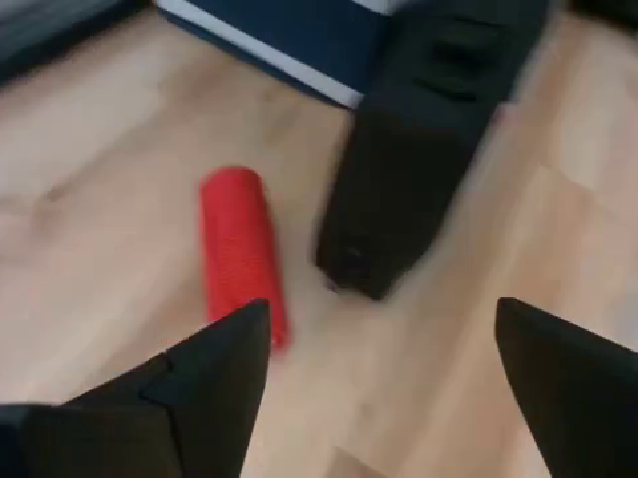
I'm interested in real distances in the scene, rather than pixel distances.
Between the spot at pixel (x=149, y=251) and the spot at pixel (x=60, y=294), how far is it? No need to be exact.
around 5 cm
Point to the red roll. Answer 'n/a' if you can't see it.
(x=239, y=252)
